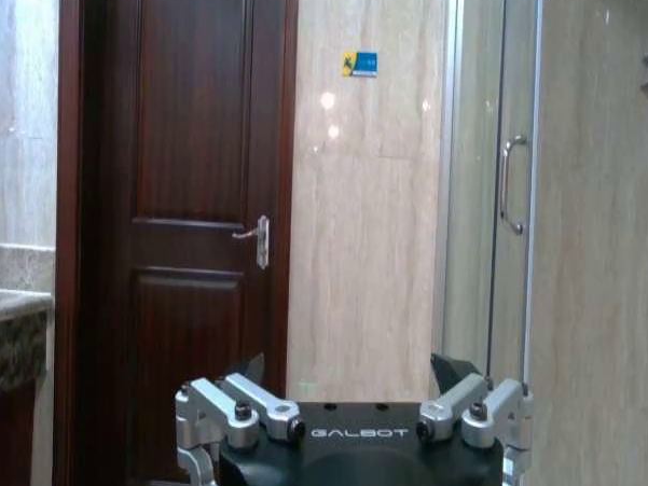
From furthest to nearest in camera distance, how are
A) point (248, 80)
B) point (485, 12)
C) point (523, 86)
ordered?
point (248, 80) → point (485, 12) → point (523, 86)

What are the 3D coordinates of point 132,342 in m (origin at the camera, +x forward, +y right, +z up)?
(1.382, -0.752, -0.292)

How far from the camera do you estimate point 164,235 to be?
137.4 centimetres

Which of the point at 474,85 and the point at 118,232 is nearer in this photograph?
the point at 474,85

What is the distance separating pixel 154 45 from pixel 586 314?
179.4 cm

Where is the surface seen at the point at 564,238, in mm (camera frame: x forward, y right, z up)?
(1258, 881, 12)

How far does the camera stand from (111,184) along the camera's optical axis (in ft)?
4.507

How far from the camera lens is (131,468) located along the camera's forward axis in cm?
139.6

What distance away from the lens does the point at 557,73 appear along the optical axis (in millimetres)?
1253

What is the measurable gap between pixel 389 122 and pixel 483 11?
418 mm

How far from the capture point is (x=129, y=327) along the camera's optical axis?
1381mm

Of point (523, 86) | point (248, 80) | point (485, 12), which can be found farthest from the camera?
point (248, 80)

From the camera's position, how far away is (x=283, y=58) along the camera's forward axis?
1238 mm

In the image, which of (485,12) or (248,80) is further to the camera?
(248,80)

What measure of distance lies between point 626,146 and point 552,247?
390 mm

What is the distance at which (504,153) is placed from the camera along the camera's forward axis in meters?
0.816

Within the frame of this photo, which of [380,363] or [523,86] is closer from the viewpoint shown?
[523,86]

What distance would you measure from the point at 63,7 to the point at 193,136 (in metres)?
0.527

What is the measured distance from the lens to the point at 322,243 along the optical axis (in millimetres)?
1260

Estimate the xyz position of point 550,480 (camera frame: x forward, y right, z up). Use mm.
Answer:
(1257, 834, -655)

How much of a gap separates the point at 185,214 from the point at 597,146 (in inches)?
61.16

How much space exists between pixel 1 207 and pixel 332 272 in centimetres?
120.6

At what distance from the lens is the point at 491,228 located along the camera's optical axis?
0.890m
